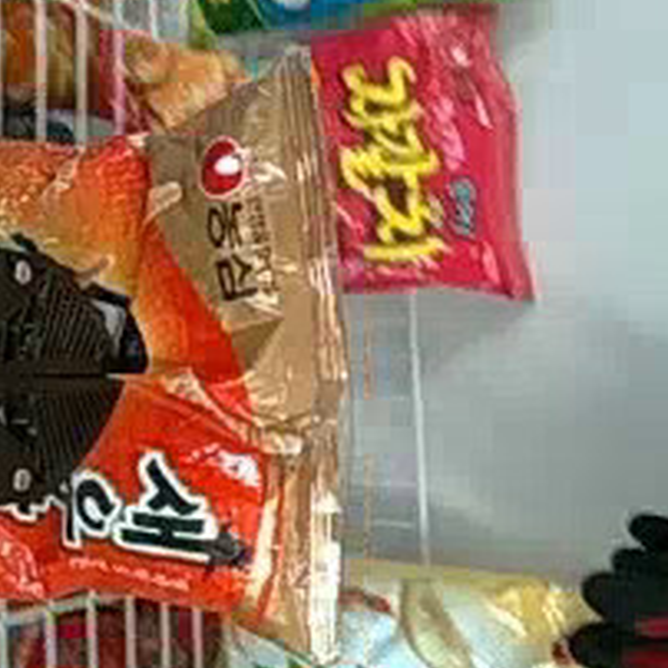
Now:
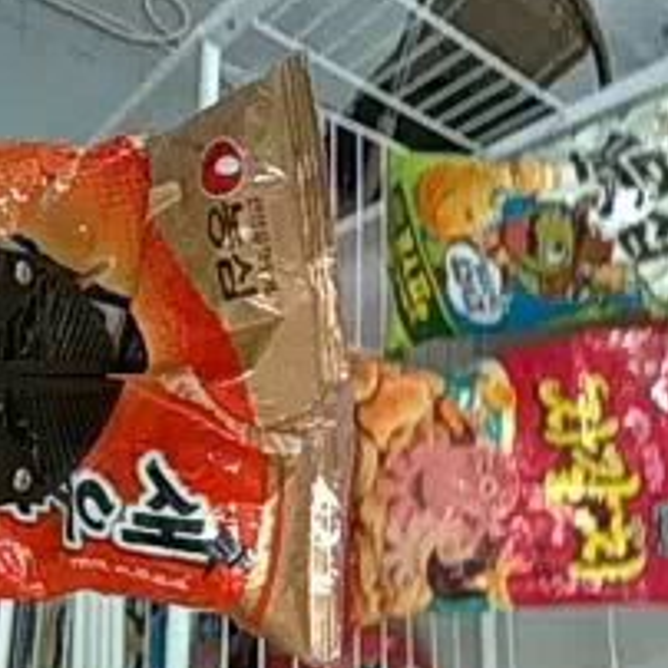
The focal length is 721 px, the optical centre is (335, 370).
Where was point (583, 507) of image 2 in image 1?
[383, 188]
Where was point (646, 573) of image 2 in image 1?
[443, 254]
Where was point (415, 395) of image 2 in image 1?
[209, 75]
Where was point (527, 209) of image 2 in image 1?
out of view
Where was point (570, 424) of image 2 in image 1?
[373, 106]
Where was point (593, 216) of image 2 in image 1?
out of view
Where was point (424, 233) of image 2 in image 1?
out of view
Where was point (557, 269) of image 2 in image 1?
out of view
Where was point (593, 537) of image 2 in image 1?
[392, 219]
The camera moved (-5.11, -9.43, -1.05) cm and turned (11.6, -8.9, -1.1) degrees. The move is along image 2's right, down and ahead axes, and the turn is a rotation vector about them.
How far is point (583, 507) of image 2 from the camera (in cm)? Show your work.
Same point in image 1: (383, 188)
Lens distortion: small
Corrected for the turn = (383, 188) rotated by (-11.6, 8.9, 1.1) degrees = (497, 338)
Parallax in y = 338 − 507 = -169 px
Pixels from centre = 338 − 370 = -32 px
Depth = (focal length × move down − pixels from centre × move ahead) ÷ parallax = (721 × (-9.43) − (-32) × (-1.05)) ÷ (-169) = (-6799.03 − 33.6) ÷ (-169) = -6832.63 ÷ (-169) = 40.4 cm
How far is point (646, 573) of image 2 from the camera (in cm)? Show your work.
Same point in image 1: (443, 254)
Lens distortion: small
Corrected for the turn = (443, 254) rotated by (-11.6, 8.9, 1.1) degrees = (560, 403)
Parallax in y = 403 − 573 = -170 px
Pixels from centre = 403 − 370 = 33 px
Depth = (focal length × move down − pixels from centre × move ahead) ÷ parallax = (721 × (-9.43) − 33 × (-1.05)) ÷ (-170) = (-6799.03 − (-34.65)) ÷ (-170) = -6764.38 ÷ (-170) = 39.8 cm
